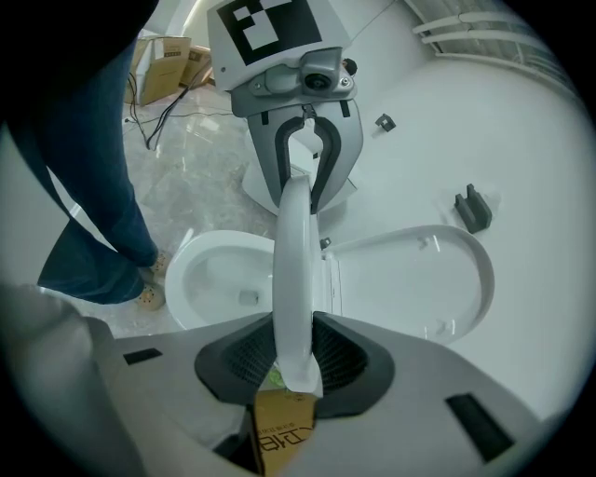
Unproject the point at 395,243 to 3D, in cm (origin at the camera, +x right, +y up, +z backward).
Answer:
(32.8, -1.0, -42.3)

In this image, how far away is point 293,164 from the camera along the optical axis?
2.316 ft

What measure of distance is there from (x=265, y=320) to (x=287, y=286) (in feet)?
0.102

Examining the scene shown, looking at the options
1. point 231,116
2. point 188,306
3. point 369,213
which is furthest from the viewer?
point 231,116

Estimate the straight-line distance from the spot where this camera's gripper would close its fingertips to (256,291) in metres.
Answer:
0.547

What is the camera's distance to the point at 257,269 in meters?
0.516

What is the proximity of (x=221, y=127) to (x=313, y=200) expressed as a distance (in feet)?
5.251

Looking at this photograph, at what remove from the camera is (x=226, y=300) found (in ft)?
1.642

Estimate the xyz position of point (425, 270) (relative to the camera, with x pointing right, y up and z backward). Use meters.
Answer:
(0.383, -0.091, -0.336)

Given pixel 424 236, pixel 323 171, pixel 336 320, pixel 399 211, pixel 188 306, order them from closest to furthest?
pixel 336 320
pixel 323 171
pixel 188 306
pixel 424 236
pixel 399 211

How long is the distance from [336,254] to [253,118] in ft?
1.756

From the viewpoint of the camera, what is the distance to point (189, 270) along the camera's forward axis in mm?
292

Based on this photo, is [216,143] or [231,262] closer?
[231,262]

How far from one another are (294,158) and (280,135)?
0.731 meters

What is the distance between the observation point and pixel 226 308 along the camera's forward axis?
0.479 meters

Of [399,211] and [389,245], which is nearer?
[389,245]

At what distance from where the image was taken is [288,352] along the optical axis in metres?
0.086

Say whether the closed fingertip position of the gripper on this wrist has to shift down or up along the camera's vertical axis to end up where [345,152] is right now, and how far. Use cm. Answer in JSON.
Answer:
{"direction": "up", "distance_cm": 13.1}

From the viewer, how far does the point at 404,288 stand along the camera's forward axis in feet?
1.181

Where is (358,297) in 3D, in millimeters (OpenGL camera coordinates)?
(206, -199, -448)

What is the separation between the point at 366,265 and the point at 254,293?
484mm

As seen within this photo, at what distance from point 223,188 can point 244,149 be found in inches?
22.25

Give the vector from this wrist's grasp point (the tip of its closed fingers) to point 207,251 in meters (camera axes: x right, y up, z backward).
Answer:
(-0.233, 0.025, -0.222)

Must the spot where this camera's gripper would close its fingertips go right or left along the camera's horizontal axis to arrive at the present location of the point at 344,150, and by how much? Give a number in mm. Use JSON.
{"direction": "right", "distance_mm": 47}

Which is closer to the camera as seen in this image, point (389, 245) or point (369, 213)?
point (389, 245)

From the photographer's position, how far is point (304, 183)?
119 millimetres

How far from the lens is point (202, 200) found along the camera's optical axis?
2.461ft
